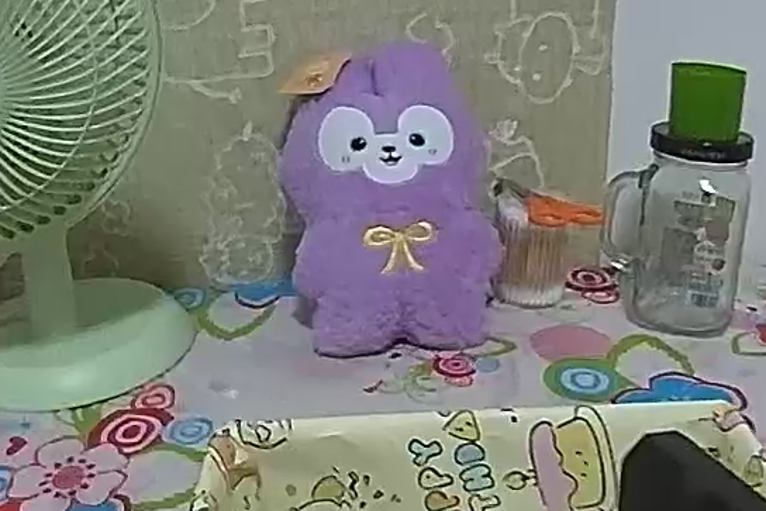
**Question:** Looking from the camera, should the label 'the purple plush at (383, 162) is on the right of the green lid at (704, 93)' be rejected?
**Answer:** Yes

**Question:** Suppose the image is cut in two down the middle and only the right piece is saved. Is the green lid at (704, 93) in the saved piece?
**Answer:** Yes

